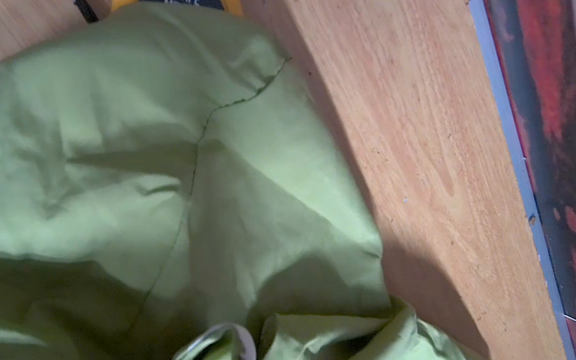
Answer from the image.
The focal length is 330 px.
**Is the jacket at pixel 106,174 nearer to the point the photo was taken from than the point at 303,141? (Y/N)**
Y

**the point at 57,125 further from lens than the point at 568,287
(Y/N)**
N

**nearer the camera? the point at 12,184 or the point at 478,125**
The point at 12,184

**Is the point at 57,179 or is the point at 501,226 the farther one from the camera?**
The point at 501,226

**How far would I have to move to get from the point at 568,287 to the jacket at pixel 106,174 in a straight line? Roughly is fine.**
52 cm

